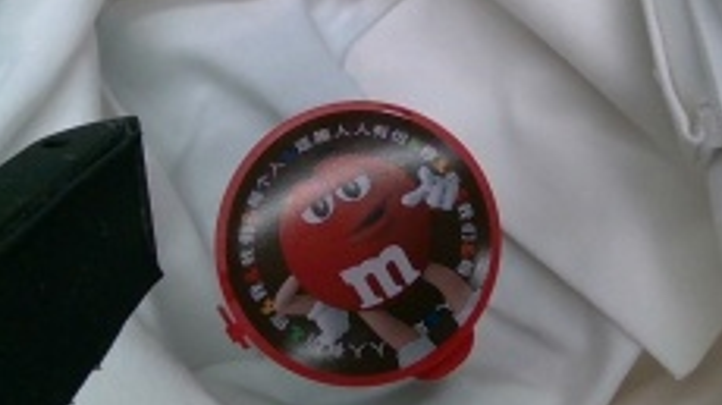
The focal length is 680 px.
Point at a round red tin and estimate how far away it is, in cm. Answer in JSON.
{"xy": [359, 243], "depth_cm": 15.2}
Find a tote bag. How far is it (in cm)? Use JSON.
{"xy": [522, 1], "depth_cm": 21.9}
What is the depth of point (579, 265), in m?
0.216
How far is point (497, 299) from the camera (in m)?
0.223
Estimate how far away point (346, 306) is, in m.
0.148
